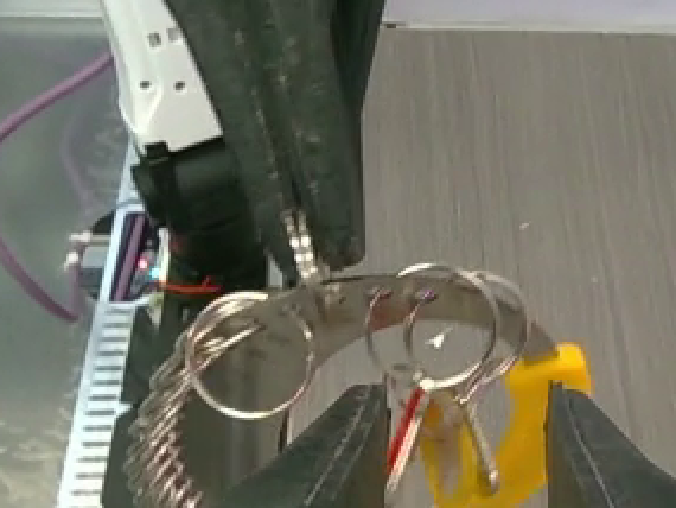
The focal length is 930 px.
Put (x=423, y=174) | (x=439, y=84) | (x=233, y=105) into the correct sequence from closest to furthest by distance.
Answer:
(x=233, y=105) → (x=423, y=174) → (x=439, y=84)

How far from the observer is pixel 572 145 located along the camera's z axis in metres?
0.747

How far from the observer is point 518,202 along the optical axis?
716 millimetres

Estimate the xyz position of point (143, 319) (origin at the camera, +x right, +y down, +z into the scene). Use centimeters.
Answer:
(-13.1, 4.6, 66.7)

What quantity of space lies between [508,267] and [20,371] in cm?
34.3

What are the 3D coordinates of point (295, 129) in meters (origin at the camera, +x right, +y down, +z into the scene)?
(-0.006, -0.018, 0.140)

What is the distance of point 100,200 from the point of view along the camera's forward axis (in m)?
0.736

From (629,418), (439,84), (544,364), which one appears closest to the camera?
(544,364)

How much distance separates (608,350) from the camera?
2.080 feet

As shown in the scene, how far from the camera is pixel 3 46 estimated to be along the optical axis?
33.13 inches

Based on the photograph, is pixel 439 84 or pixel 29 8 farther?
pixel 29 8

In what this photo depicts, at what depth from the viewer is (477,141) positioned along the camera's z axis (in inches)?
29.75

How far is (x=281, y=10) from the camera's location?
0.132 m

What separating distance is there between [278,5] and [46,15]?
788 mm

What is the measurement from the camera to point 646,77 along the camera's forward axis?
791mm

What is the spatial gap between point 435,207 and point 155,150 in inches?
9.57

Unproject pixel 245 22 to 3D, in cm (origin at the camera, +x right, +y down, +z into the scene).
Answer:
(-1.2, -3.2, 13.4)

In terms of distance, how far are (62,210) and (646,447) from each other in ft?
1.500

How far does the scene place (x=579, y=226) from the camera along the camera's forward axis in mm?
699

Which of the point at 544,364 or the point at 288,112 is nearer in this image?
the point at 288,112

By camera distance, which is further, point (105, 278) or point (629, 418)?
point (105, 278)

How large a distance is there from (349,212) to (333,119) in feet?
0.050

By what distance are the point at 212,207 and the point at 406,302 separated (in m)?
0.423
